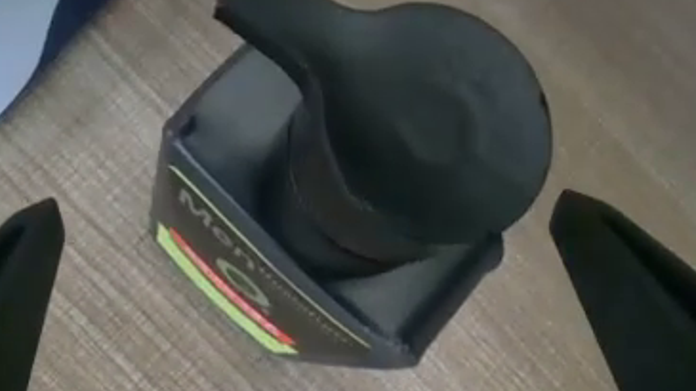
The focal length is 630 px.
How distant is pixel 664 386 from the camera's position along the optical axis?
0.303ft

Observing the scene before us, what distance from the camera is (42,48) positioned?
0.184m

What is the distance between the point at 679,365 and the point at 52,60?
19.3 cm

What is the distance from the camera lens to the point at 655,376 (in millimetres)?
94

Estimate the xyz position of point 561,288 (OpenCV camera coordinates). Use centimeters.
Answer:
(7.9, 3.6, 24.4)

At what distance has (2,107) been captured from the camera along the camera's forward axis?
182 mm

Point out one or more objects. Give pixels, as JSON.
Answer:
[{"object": "bottle", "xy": [353, 193]}]

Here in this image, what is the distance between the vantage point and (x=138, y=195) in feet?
0.663

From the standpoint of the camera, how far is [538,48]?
0.850ft

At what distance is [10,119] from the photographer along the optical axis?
7.58 inches

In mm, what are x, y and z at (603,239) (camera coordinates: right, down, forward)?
(42, 8, 110)

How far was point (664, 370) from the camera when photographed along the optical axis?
0.093 meters
